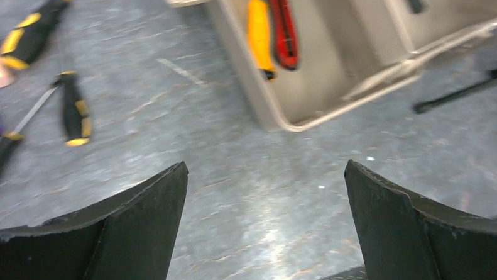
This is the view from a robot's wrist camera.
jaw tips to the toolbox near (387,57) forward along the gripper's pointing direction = 18 centimetres
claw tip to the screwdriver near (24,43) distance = 32 centimetres
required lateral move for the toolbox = right
